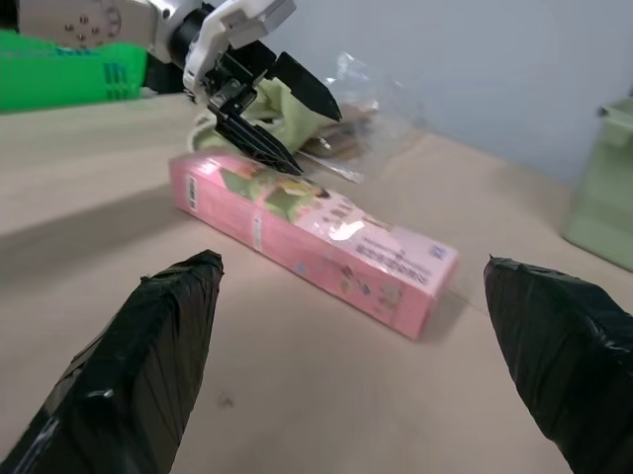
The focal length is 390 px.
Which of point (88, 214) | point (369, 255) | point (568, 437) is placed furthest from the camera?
point (88, 214)

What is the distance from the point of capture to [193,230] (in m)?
0.362

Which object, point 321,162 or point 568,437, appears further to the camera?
point 321,162

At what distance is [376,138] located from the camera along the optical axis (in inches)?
22.36

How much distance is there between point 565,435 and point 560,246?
41.1 centimetres

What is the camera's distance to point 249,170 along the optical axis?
0.346 m

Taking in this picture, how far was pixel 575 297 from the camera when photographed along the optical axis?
0.069 m

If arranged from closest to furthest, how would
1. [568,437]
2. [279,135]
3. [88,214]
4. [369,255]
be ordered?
[568,437], [369,255], [88,214], [279,135]

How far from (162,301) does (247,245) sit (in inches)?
11.12

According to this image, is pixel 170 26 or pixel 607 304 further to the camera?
pixel 170 26

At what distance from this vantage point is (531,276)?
7.9cm

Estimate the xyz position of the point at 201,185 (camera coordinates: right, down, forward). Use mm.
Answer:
(-102, -48, 352)

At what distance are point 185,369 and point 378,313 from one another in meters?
0.232

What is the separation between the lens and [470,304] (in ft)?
1.046

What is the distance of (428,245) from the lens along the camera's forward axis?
0.295 meters

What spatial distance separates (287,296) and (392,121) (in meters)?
0.401

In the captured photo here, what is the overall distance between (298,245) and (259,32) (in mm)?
167

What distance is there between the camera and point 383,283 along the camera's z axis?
27.9 centimetres

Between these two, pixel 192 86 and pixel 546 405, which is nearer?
pixel 546 405

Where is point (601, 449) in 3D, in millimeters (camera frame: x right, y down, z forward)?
(46, 34, 60)

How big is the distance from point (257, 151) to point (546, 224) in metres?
0.344

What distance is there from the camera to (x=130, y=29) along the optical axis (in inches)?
11.99

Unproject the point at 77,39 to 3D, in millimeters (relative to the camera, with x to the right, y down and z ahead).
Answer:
(-177, -150, 285)
